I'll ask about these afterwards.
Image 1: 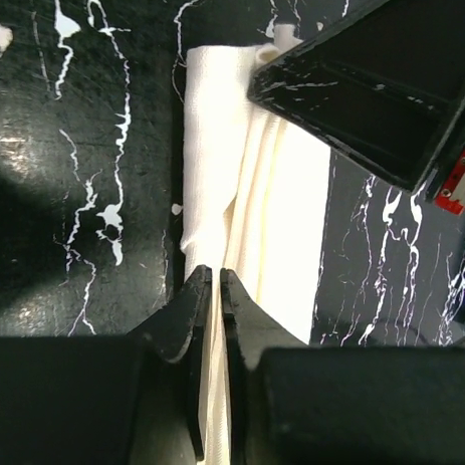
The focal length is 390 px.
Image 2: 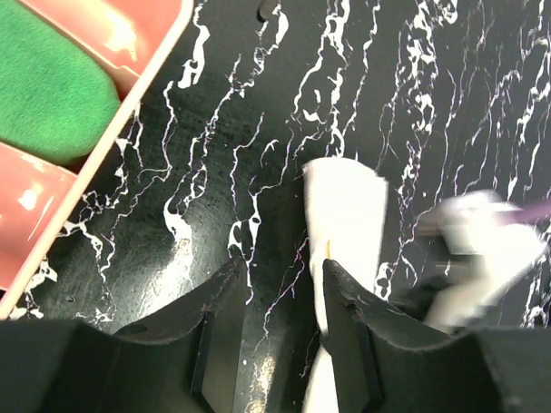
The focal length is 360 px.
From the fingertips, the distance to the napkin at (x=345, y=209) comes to 0.155 m.
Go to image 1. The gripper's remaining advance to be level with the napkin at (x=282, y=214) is 0.050 m.
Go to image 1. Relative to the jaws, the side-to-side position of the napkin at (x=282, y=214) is 0.031 m right.
